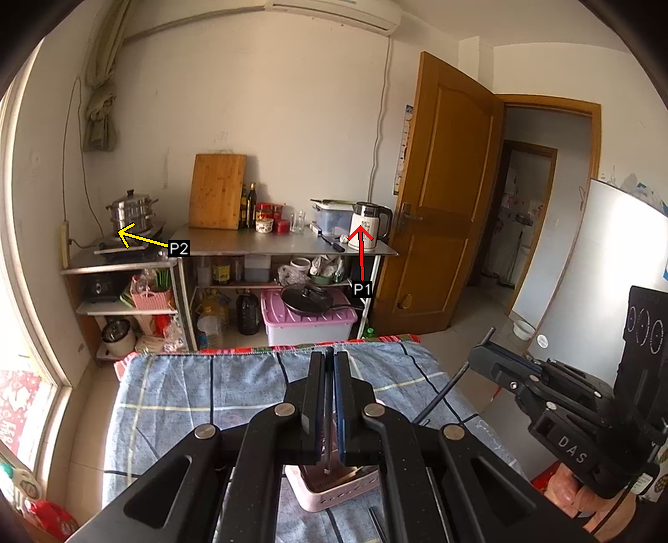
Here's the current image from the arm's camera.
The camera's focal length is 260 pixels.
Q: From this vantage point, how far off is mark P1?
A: 1.25 m
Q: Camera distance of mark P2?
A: 0.94 m
